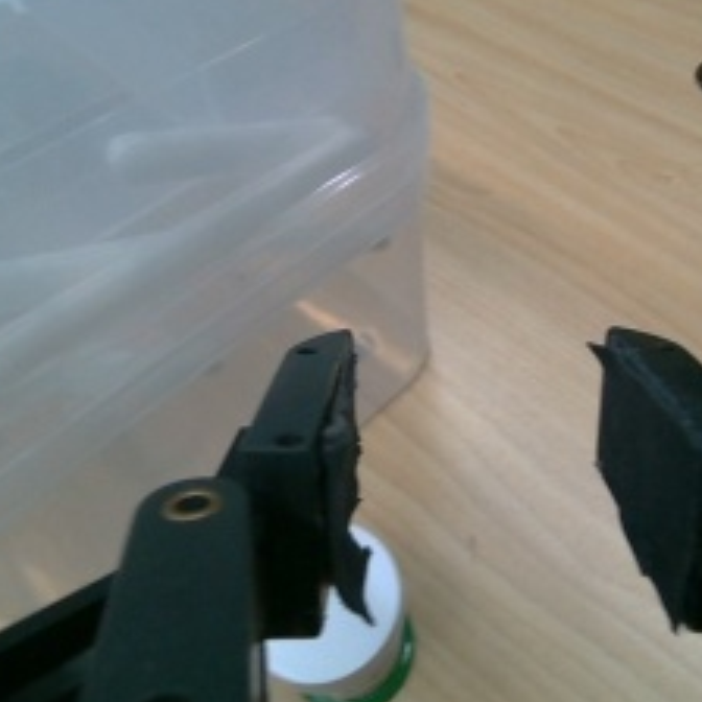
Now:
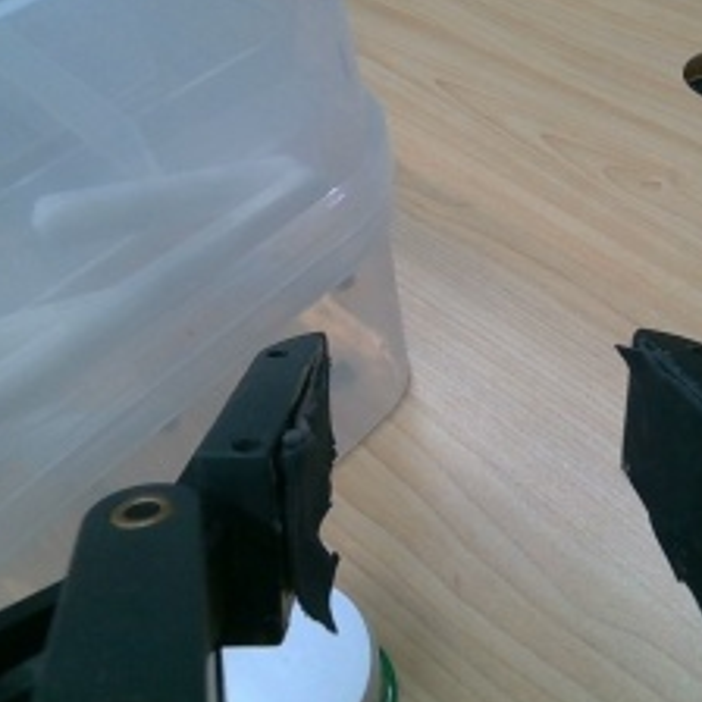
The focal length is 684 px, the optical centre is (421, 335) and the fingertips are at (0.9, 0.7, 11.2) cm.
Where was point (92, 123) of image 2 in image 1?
[165, 69]
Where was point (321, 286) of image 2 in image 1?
[358, 245]
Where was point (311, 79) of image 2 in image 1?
[362, 45]
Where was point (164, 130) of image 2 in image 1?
[229, 83]
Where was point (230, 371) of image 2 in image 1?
[274, 320]
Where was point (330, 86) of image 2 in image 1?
[379, 53]
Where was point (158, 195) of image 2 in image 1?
[219, 143]
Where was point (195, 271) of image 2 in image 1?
[248, 218]
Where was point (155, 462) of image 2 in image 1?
[202, 396]
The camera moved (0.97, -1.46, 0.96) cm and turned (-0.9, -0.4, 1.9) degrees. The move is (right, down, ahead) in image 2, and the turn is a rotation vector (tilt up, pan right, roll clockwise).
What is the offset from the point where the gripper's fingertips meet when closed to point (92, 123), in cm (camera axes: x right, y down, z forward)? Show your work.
Same point in image 1: (165, 69)
Lens distortion: small
Corrected for the turn = (165, 69) rotated by (0.9, 0.4, -1.9) degrees = (160, 66)
Disparity in x = 160 - 92 = 68 px
Pixels from centre = 160 - 421 = -261 px
Depth = (focal length * move right - pixels from centre * move ahead) / disparity = (684 * 0.97 - (-261) * 0.96) / 68 = (663.48 - (-250.56)) / 68 = 914.04 / 68 = 13.4 cm
Right of the camera = (x - centre x) * depth / focal length = (92 - 421) * 13.4 / 684 = -6.4 cm
Down from the camera = (y - centre y) * depth / focal length = (123 - 335) * 13.4 / 684 = -4.2 cm
Offset = (right, down, depth) - fingertips = (-6.4, -4.2, 13.4) - (0.9, 0.7, 11.2) = (-7.3, -4.9, 2.2) cm
Between the fingers? no
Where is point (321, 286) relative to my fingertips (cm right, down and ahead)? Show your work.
Same point in image 1: (358, 245)
Lens distortion: small
Corrected for the turn = (358, 245) rotated by (0.9, 0.4, -1.9) degrees = (360, 236)
Disparity in y = 236 - 286 = -50 px
Pixels from centre = 236 - 335 = -99 px
Depth = (focal length * move down - pixels from centre * move ahead) / disparity = (684 * (-1.46) - (-99) * 0.96) / (-50) = (-998.64 - (-95.04)) / (-50) = -903.6 / (-50) = 18.1 cm
Right of the camera = (x - centre x) * depth / focal length = (321 - 421) * 18.1 / 684 = -2.6 cm
Down from the camera = (y - centre y) * depth / focal length = (286 - 335) * 18.1 / 684 = -1.3 cm
Offset = (right, down, depth) - fingertips = (-2.6, -1.3, 18.1) - (0.9, 0.7, 11.2) = (-3.5, -2.0, 6.9) cm
Between the fingers? no
